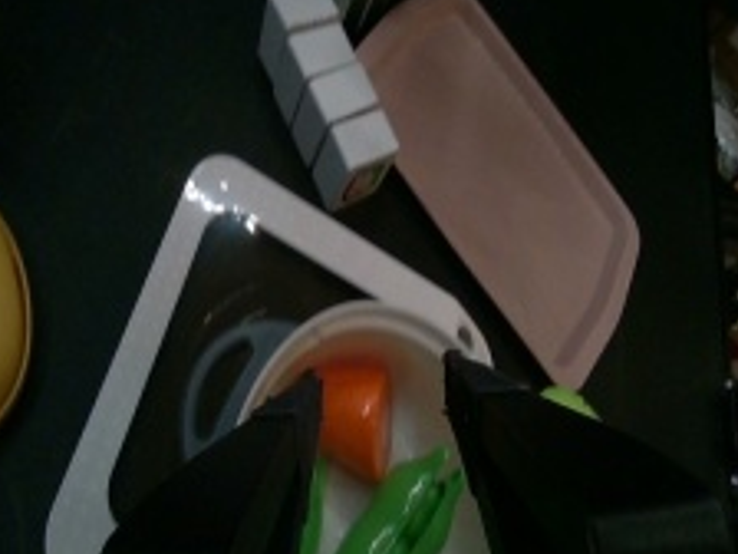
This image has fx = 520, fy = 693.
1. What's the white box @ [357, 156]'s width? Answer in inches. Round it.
Roughly 2in.
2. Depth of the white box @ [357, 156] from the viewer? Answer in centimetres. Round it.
Depth: 26cm.
